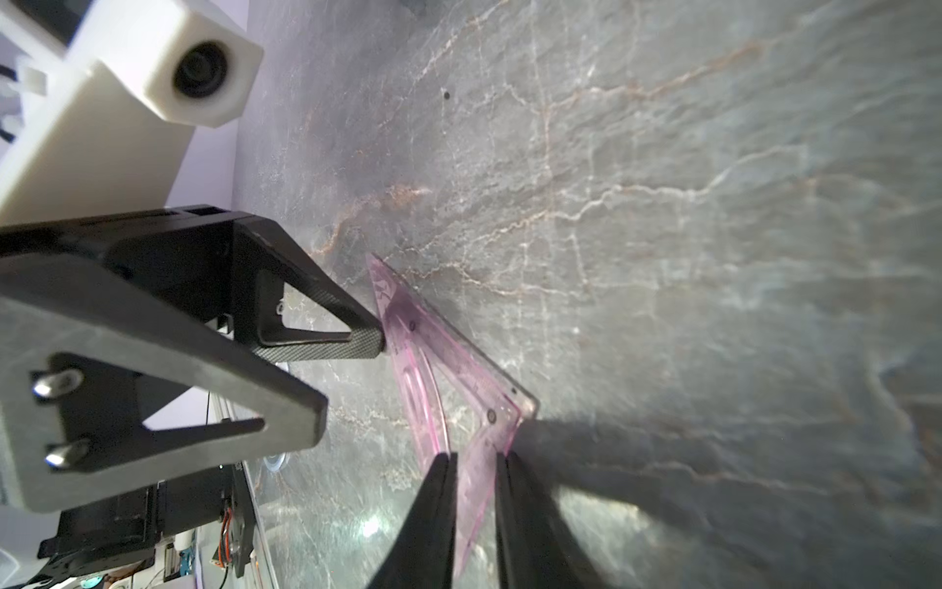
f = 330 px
Within 1 cm, is the end effector aimed at the pinkish triangle ruler at [423, 342]?
1) Yes
2) No
-> 2
If I'm looking through this camera, how far away is the pinkish triangle ruler at [423, 342]?
1) 135.6 cm
2) 29.1 cm
3) 62.9 cm
4) 13.5 cm
-> 4
